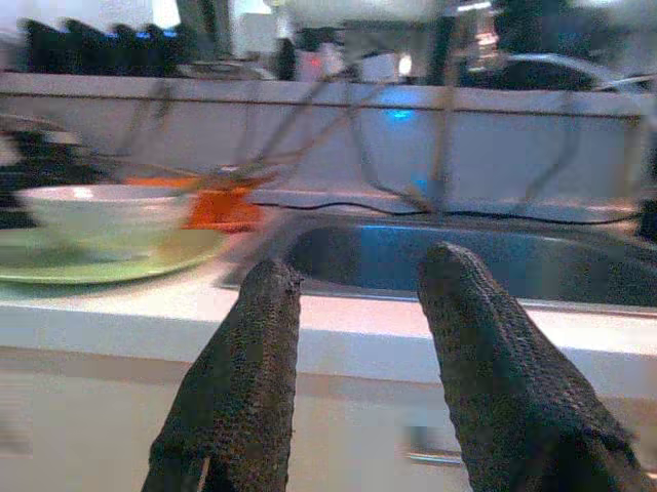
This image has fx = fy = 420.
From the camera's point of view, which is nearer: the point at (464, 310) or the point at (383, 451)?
the point at (464, 310)

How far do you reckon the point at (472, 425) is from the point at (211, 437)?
0.043 m

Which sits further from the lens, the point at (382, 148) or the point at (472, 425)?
the point at (382, 148)

